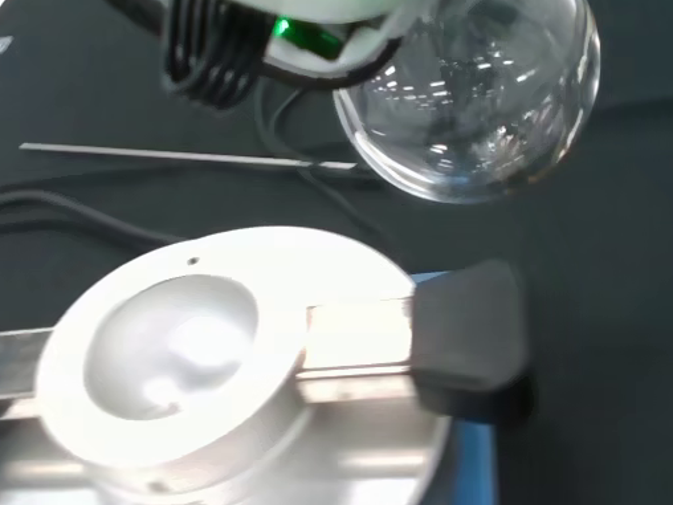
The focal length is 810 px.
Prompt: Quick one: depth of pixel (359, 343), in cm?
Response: I'd say 21.5 cm.

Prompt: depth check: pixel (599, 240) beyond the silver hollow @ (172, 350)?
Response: yes

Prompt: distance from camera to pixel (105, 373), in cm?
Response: 23.4 cm.

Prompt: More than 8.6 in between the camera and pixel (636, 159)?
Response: yes

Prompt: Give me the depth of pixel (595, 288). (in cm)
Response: It's about 35.3 cm away.

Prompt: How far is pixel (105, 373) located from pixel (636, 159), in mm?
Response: Approximately 282 mm.

